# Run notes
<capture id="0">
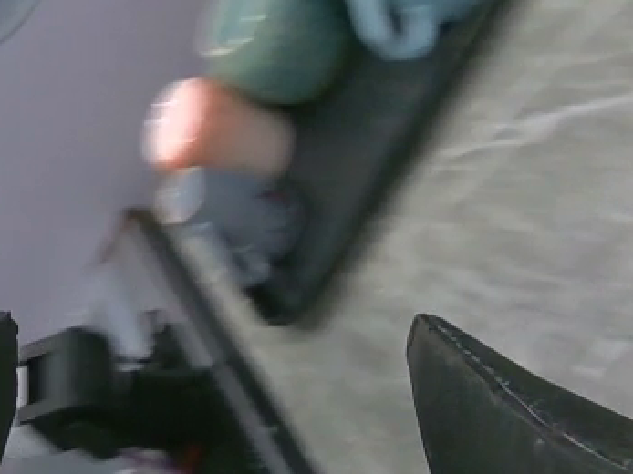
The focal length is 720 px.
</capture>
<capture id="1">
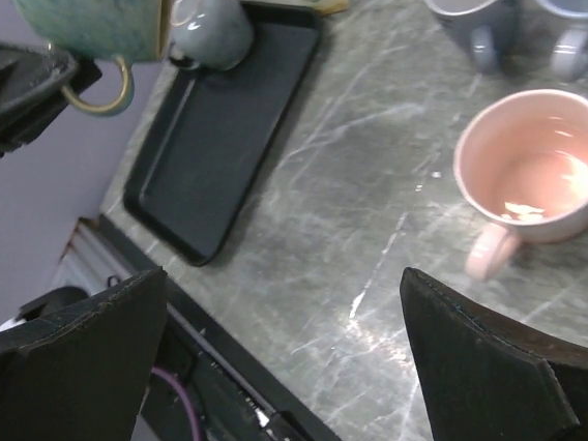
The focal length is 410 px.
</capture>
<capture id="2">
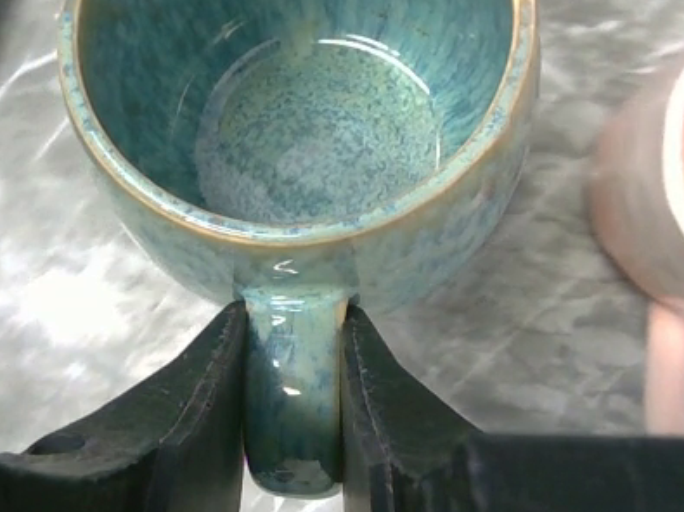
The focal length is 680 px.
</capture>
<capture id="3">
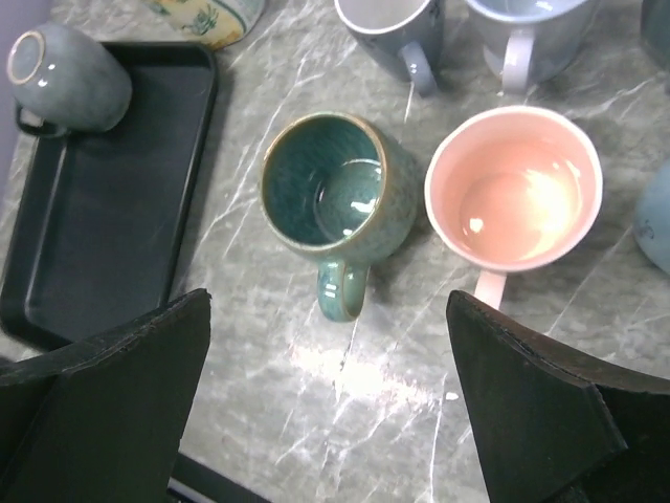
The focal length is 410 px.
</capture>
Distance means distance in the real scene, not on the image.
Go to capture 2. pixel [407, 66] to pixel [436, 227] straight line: 0.07 meters
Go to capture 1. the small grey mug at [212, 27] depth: 0.51 meters
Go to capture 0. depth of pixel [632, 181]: 0.38 meters
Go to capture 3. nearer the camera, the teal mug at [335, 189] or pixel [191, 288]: the teal mug at [335, 189]
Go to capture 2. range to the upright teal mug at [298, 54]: 0.19 meters
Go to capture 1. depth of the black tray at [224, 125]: 0.56 meters
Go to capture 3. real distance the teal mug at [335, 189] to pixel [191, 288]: 0.18 meters
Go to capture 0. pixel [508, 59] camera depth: 0.46 meters
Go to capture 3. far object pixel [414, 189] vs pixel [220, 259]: pixel [220, 259]
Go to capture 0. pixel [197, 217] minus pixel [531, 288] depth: 0.13 meters
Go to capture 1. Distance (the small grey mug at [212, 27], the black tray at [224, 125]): 0.12 meters
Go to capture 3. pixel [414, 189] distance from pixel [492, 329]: 0.18 meters
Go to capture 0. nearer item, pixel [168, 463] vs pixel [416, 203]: pixel [416, 203]
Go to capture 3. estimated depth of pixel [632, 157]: 0.27 meters
